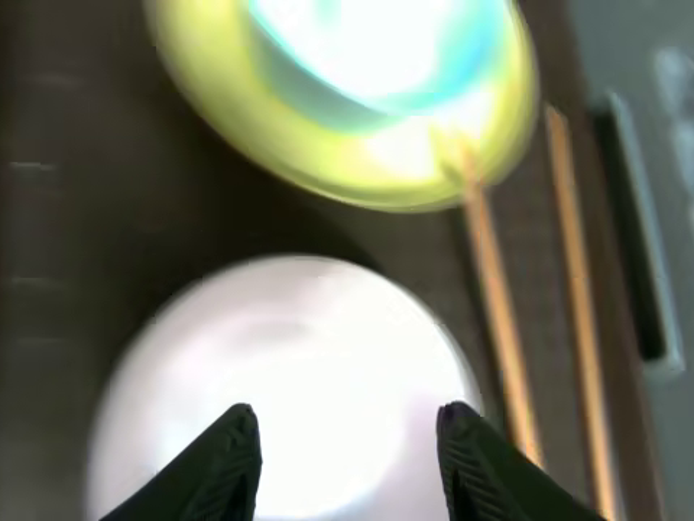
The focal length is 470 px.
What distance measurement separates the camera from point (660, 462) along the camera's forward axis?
0.233 meters

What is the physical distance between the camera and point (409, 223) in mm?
229

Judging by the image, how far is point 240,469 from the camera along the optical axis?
0.088 m

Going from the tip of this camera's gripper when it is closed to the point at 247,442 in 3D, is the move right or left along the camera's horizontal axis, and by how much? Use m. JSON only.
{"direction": "left", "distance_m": 0.018}

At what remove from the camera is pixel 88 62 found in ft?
0.639

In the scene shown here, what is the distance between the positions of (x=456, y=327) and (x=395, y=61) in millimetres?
133

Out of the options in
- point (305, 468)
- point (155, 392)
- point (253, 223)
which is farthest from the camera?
point (253, 223)

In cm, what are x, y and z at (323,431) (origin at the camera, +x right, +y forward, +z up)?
(-0.9, 18.5, -6.7)

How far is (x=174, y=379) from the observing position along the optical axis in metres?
0.159

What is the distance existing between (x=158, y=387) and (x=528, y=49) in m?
0.272

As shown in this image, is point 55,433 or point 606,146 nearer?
point 55,433

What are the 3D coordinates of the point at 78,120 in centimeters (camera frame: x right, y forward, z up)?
(-10.8, 18.8, 5.6)

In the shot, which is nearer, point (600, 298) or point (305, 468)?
point (305, 468)

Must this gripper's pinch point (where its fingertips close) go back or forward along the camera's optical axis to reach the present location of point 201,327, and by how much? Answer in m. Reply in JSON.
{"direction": "forward", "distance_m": 0.067}

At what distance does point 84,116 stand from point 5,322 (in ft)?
0.280

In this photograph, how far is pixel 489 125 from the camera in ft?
0.790

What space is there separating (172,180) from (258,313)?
7.0 centimetres

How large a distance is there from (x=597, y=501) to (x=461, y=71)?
21.4 centimetres

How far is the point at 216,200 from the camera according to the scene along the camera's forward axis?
0.200 m

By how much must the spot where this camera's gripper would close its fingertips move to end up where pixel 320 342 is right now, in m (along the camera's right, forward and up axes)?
(-0.009, 0.091, 0.002)

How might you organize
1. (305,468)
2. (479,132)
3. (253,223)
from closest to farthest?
(305,468) → (253,223) → (479,132)

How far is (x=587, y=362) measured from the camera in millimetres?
242

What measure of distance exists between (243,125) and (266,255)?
58mm

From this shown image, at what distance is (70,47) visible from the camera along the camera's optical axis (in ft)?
0.636

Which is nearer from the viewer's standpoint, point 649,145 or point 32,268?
point 32,268

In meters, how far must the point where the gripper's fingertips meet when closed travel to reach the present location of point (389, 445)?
0.103

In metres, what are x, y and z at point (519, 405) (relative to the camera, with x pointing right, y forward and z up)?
(0.080, 0.217, -0.067)
